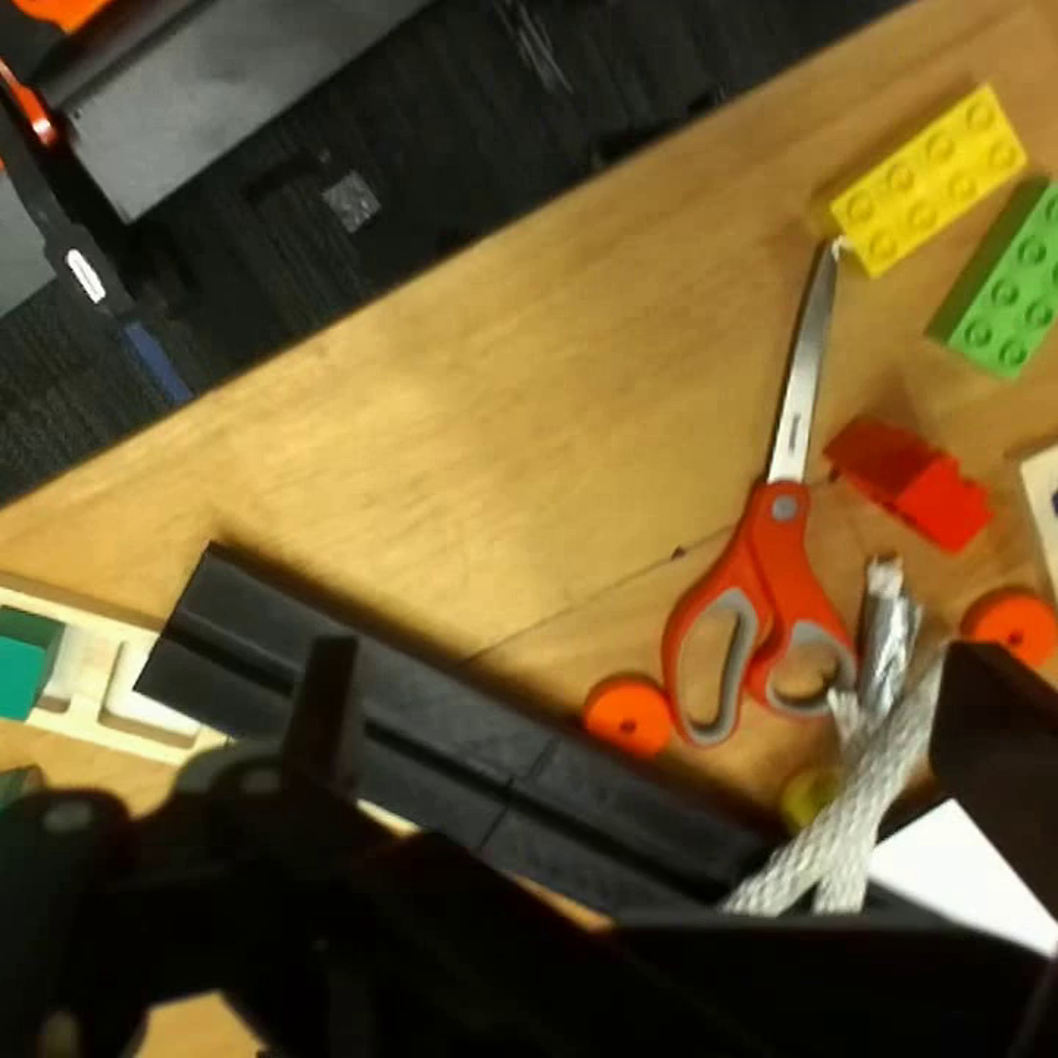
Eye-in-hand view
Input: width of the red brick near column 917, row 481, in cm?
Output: Approximately 2.7 centimeters.
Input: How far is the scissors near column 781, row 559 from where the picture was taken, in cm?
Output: Approximately 42.7 centimeters.
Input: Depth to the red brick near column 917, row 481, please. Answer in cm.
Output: Approximately 36.2 centimeters.
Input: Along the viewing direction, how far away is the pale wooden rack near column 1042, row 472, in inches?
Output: Approximately 16.6 inches.
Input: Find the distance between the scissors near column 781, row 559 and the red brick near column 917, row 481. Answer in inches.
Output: Approximately 3.0 inches.
